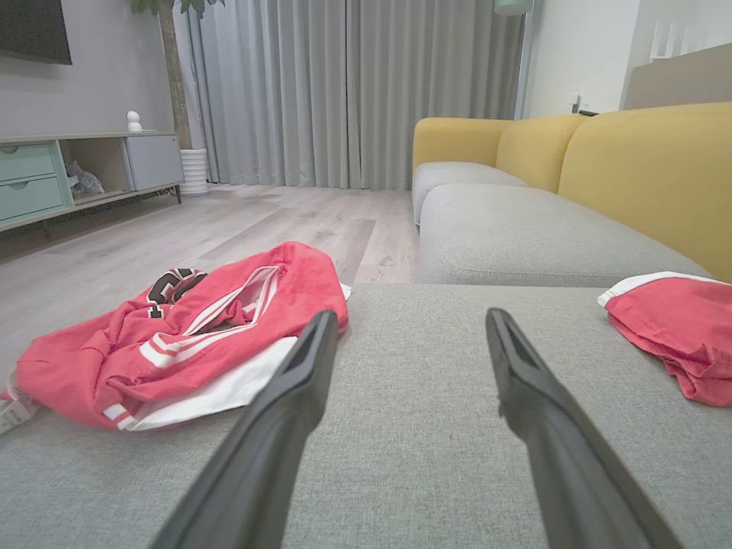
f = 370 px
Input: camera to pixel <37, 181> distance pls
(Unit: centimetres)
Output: I'd say 180.9 centimetres.
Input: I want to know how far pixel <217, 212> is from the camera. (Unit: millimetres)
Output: Close to 2678 millimetres.
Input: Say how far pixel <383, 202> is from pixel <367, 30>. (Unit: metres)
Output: They're about 1.572 metres apart.
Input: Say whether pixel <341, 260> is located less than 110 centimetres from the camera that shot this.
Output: No.
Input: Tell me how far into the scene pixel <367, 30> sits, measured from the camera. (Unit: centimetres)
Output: 334.2 centimetres, roughly.
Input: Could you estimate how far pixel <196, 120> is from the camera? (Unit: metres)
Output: I'd estimate 3.742 metres.
